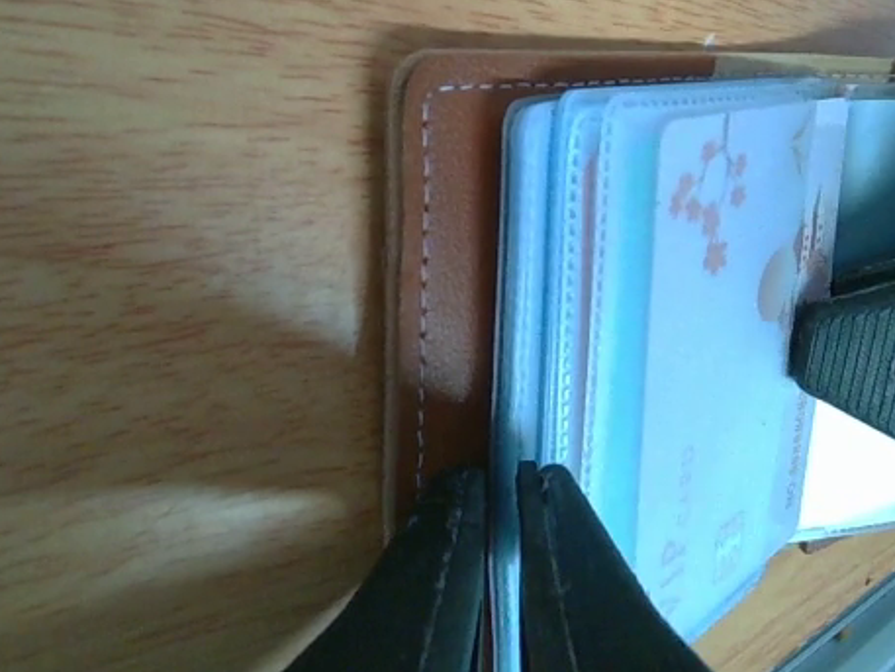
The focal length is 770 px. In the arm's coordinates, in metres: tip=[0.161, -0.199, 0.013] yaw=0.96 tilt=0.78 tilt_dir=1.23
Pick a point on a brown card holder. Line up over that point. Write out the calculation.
Brown card holder: at (453, 96)
Going straight down, the gripper lands at: (502, 508)
Error right in the image ≈ -0.003 m
Error up in the image ≈ 0.050 m
Image right, in the arm's axes = (cos(yaw), sin(yaw)) = (cos(0.96), sin(0.96)) = (0.574, 0.819)
Image up, in the arm's axes = (-sin(yaw), cos(yaw)) = (-0.819, 0.574)
Move = error right * image right + error up * image up = -0.003 * (0.574, 0.819) + 0.050 * (-0.819, 0.574) = (-0.043, 0.026) m
Goal = tip + move = (0.161, -0.199) + (-0.043, 0.026) = (0.118, -0.173) m
Length of the move = sqrt((-0.043)^2 + 0.026^2) = 0.050 m
Lined up before the move (within 0.02 m)? 0.050 >= 0.02, so no
